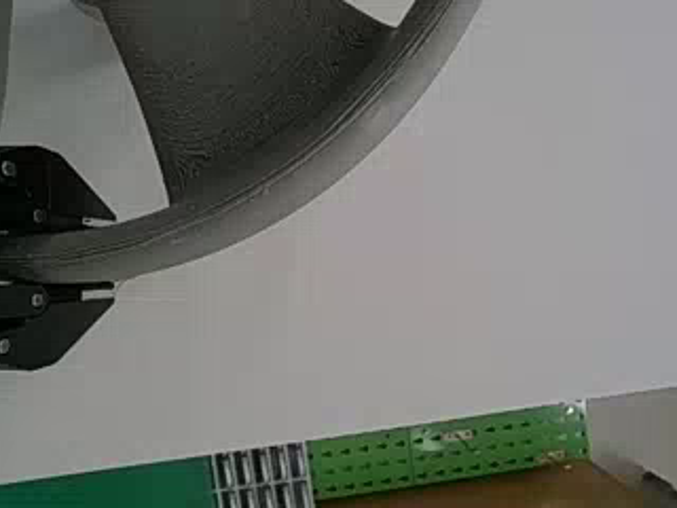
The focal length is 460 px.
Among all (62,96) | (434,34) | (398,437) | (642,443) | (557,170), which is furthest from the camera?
(642,443)

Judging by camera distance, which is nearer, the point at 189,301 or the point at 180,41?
the point at 180,41

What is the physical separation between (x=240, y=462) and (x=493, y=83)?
977mm

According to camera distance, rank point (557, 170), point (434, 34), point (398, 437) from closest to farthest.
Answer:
point (434, 34) < point (557, 170) < point (398, 437)

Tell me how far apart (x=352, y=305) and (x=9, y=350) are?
0.216 metres

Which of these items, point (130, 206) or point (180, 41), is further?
point (130, 206)

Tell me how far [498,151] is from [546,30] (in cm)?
8.3

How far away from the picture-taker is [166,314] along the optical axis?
287 millimetres

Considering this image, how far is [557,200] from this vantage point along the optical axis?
312mm

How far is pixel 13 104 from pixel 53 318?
0.228 metres

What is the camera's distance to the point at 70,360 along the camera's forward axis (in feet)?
0.923

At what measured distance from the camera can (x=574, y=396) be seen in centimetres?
32.1

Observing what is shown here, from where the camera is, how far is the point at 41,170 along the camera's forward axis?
11.4 cm

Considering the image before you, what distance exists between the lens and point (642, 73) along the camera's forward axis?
31.3cm

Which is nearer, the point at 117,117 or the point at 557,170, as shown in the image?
the point at 117,117

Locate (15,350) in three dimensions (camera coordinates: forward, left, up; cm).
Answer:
(10.6, 8.1, -2.4)

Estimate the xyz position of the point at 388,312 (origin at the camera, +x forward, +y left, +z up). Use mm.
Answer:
(304, -32, -38)

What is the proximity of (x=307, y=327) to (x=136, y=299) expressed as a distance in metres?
0.113

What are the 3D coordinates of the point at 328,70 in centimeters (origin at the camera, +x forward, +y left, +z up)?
(12.2, 0.3, 4.9)

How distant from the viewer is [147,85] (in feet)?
0.403

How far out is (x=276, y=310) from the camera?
29.5 centimetres

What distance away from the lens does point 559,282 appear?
0.315 meters

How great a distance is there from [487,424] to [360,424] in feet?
3.554
